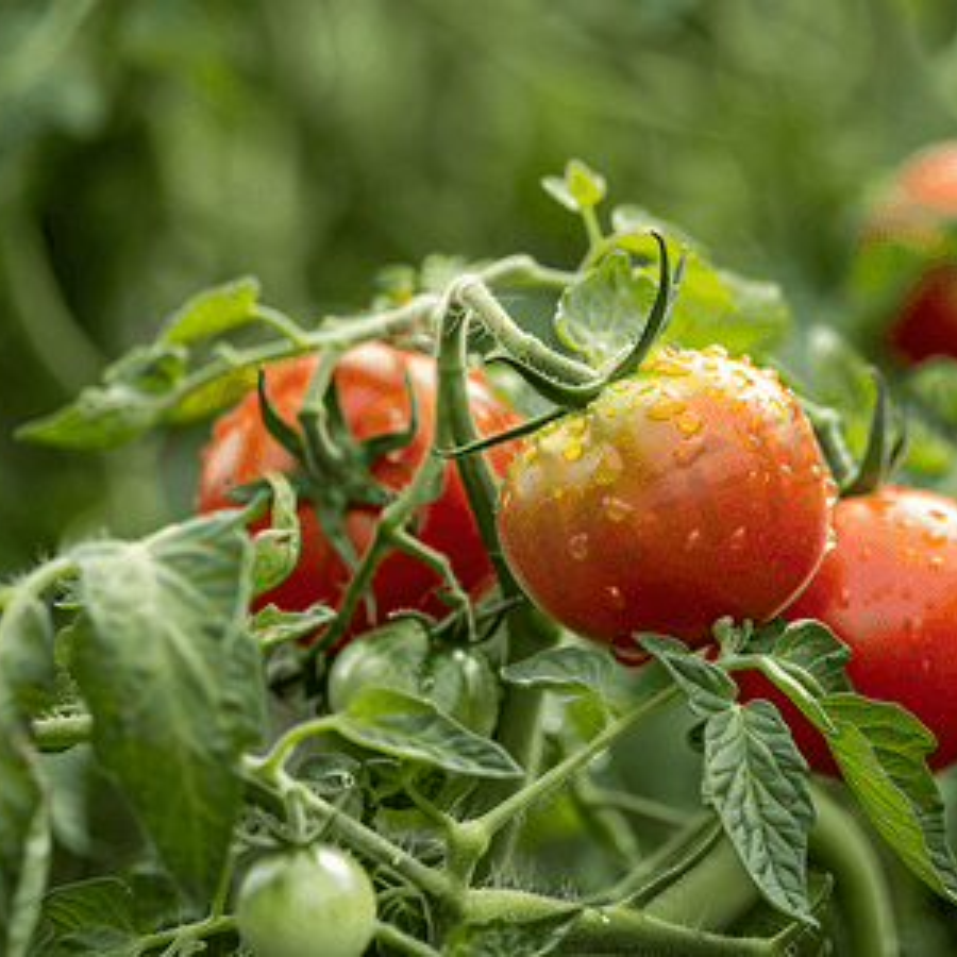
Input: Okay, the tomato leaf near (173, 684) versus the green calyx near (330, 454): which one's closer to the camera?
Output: The tomato leaf is closer to the camera.
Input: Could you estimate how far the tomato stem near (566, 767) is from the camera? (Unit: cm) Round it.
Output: That's 42 cm.
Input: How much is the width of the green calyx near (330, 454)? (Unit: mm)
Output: Maybe 43 mm.
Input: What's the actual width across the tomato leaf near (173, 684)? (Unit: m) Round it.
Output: Around 0.03 m across.
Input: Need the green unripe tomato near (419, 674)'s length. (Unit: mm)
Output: That's around 34 mm.
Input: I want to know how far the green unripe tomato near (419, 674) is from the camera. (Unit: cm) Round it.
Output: Roughly 45 cm.
